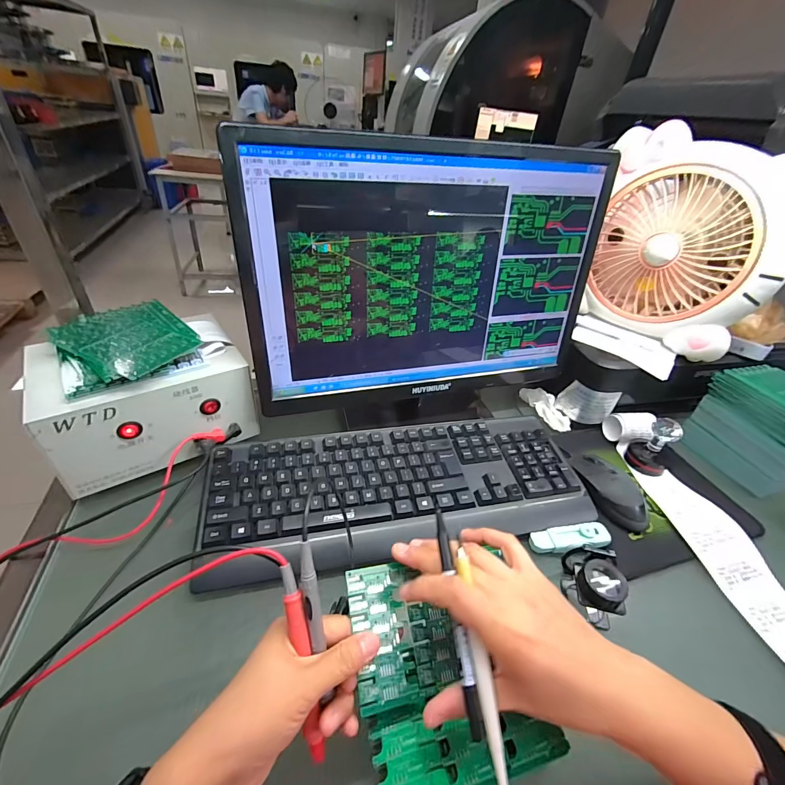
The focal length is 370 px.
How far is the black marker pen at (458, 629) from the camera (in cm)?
24.9
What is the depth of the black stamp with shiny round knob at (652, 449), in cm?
51.5
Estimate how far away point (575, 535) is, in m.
0.41
